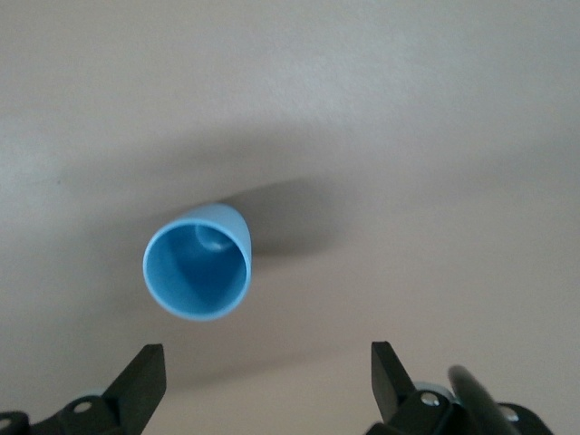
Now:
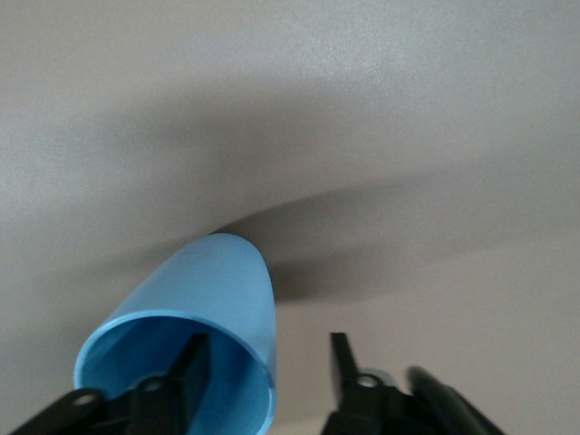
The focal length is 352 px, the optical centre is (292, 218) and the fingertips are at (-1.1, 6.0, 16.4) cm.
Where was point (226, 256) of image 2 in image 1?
[227, 210]
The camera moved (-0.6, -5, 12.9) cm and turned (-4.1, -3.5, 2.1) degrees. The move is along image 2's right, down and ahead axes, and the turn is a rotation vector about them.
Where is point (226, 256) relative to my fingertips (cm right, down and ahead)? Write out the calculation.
In image 1: (227, 210)
Lens distortion: small
Without the rotation = (227, 210) rotated by (4.1, 3.5, -2.1) degrees = (248, 187)
Disparity in y = 187 - 256 = -69 px
Pixels from centre = 187 - 218 = -31 px
Depth = (focal length * move down - pixels from centre * move ahead) / disparity = (352 * (-5) - (-31) * 12.9) / (-69) = (-1760 - (-399.9)) / (-69) = -1360.1 / (-69) = 19.7 cm
Right of the camera = (x - centre x) * depth / focal length = (226 - 292) * 19.7 / 352 = -3.7 cm
Down from the camera = (y - centre y) * depth / focal length = (256 - 218) * 19.7 / 352 = 2.1 cm
From the fingertips = (right, down, depth) - fingertips = (-3.7, 2.1, 19.7) - (-1.1, 6.0, 16.4) = (-2.6, -3.9, 3.3) cm
Between the fingers? no
